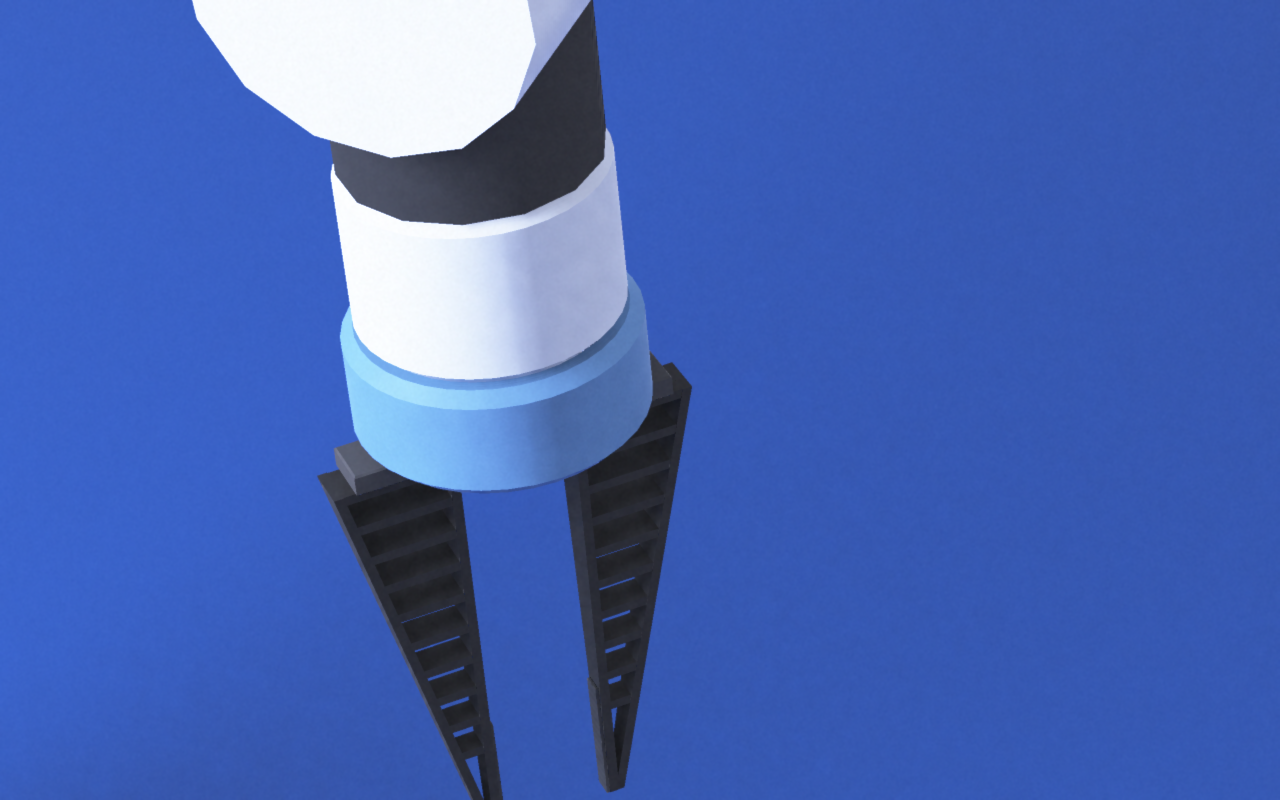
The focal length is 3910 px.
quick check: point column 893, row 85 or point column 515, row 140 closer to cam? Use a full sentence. Out of point column 893, row 85 and point column 515, row 140, closest to the camera is point column 515, row 140.
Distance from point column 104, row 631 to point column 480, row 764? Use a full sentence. The real-world distance between point column 480, row 764 and point column 104, row 631 is approximately 1.6 feet.
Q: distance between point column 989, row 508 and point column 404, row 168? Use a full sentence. Going straight from point column 989, row 508 to point column 404, row 168 covers 2.4 feet.
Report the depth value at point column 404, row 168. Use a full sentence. The camera is separated from point column 404, row 168 by 3.0 feet.
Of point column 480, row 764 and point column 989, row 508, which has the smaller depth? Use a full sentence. In the comparison between point column 480, row 764 and point column 989, row 508, the closer to the camera is point column 480, row 764.
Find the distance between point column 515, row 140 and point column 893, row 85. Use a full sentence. Taking depth into account, point column 515, row 140 and point column 893, row 85 are 3.0 feet apart.
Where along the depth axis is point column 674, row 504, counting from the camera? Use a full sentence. The scene depth at point column 674, row 504 is 5.2 feet.
